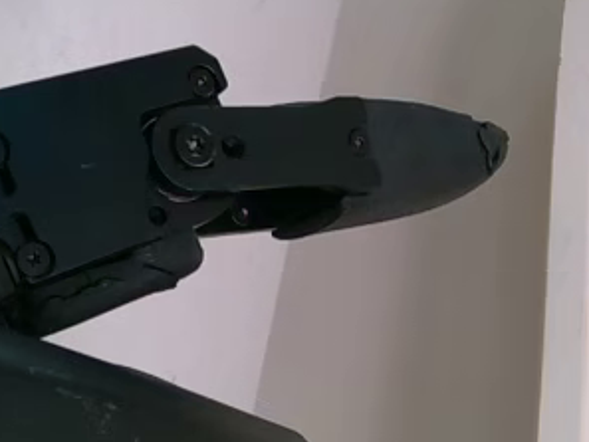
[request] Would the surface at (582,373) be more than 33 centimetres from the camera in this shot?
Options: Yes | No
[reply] Yes
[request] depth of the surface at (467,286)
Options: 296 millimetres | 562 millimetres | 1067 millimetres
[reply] 1067 millimetres
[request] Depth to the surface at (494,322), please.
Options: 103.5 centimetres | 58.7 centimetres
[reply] 103.5 centimetres
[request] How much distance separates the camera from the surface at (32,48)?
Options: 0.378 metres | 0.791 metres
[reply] 0.378 metres
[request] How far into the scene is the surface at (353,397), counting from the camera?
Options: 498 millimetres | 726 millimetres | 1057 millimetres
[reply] 1057 millimetres
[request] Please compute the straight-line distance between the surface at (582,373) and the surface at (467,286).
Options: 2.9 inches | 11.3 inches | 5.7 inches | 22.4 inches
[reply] 11.3 inches
